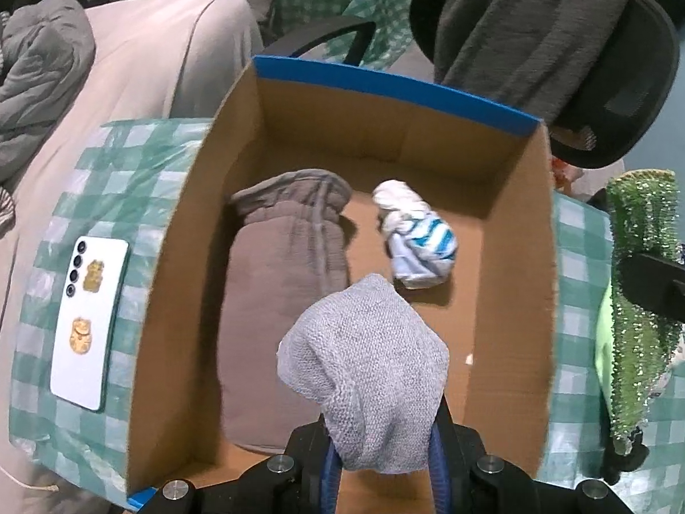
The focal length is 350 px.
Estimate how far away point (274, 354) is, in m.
0.230
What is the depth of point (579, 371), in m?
0.311
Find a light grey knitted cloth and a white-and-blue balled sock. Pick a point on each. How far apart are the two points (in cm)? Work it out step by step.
Light grey knitted cloth: at (365, 367), depth ≈ 9.1 cm
White-and-blue balled sock: at (419, 250), depth ≈ 25.9 cm
Difference across the image ≈ 6.6 cm
Depth difference = 25.9 - 9.1 = 16.8 cm
Distance = √(difference across the image² + depth difference²) = √(6.6² + 16.8²) = 18.0 cm
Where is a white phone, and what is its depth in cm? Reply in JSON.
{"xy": [90, 321], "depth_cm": 24.1}
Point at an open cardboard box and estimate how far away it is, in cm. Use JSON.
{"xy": [548, 287], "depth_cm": 19.9}
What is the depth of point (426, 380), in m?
0.096
